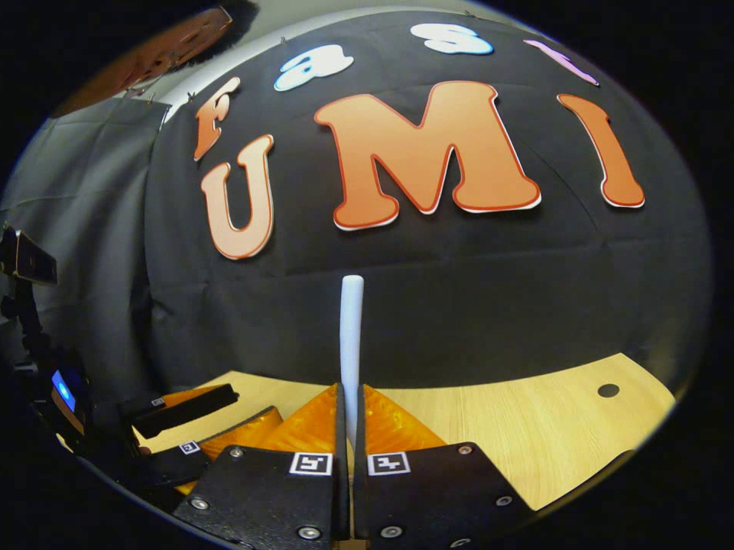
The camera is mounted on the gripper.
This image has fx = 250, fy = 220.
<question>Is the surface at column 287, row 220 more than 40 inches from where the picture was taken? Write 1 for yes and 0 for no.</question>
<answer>0</answer>
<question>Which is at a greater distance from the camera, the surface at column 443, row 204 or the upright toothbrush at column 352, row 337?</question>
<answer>the surface at column 443, row 204</answer>
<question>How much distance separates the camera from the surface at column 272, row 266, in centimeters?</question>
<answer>approx. 50.4 centimeters</answer>
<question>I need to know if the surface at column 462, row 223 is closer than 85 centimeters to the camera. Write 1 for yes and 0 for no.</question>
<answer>1</answer>
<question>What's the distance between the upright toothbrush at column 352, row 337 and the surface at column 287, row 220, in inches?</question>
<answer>approx. 16.0 inches</answer>
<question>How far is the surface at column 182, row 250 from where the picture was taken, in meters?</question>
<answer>approx. 0.612 meters</answer>
